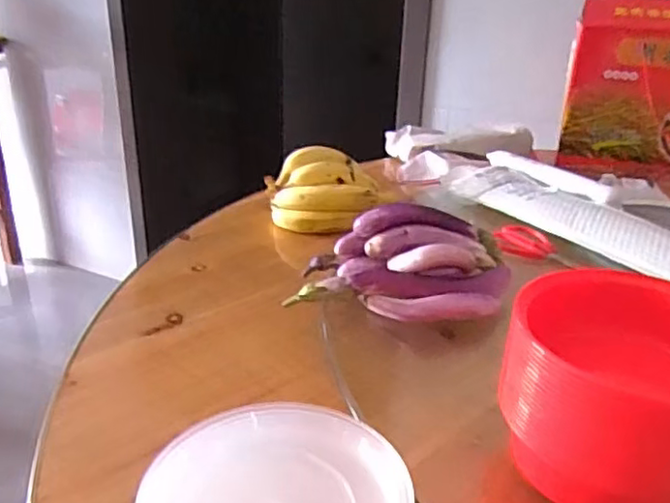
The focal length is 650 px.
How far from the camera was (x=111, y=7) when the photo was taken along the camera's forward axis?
2.041m

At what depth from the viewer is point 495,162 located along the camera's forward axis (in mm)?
1104

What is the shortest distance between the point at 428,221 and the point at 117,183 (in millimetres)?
2235

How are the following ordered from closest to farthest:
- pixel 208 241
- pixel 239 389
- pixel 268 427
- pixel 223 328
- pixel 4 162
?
pixel 268 427 < pixel 239 389 < pixel 223 328 < pixel 208 241 < pixel 4 162

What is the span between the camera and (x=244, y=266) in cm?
85.1

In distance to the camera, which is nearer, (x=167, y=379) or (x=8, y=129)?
(x=167, y=379)

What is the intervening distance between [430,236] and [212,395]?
29.9cm

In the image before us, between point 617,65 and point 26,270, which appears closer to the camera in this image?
point 617,65

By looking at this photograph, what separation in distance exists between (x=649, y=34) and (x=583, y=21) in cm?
12.0

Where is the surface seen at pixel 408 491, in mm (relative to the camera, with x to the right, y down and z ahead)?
(48, 159, 430)

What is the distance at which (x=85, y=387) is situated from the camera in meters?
0.625

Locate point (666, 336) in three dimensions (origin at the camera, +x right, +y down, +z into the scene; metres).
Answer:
(0.252, 0.064, 0.493)

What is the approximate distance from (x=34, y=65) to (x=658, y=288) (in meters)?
2.491

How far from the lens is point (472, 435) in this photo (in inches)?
22.16

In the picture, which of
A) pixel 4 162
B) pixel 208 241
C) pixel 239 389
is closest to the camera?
pixel 239 389

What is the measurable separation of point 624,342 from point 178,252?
0.598 meters

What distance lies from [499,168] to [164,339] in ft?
2.014

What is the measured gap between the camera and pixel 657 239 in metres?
0.807

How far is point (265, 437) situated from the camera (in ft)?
1.572

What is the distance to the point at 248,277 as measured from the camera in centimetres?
82.3

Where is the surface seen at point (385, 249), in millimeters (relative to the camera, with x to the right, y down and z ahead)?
(58, -3, 743)

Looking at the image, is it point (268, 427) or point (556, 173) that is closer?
point (268, 427)

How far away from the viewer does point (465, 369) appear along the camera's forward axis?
0.678 meters
